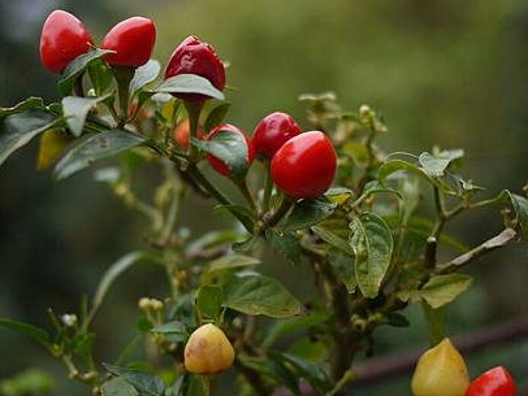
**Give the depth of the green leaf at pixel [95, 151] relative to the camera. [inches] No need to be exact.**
12

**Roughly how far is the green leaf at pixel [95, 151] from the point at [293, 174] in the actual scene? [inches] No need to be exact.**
2

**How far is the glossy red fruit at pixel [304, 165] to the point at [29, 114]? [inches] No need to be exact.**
3

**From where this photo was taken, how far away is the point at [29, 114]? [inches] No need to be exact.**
13

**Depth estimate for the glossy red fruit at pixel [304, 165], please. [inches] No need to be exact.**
13

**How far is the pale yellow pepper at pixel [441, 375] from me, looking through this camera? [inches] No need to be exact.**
14

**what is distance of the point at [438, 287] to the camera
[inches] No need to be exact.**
14

